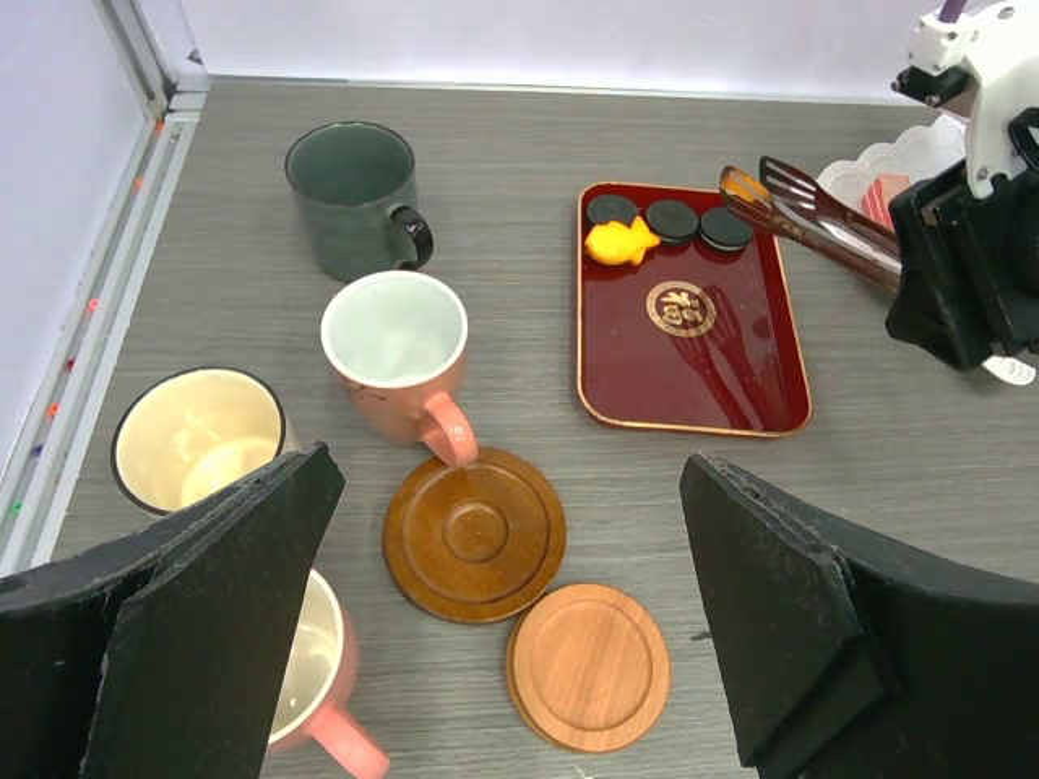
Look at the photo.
[request] Turn the picture upside down. Is the pink mug seen at 395,328 now to the right or left of the cream mug seen at 203,426?
1: right 2: left
[reply] 2: left
[request] If a hook dragged the cream mug seen at 203,426 horizontally until it lined up with the picture's centre, would it move right or left?
1: right 2: left
[reply] 1: right
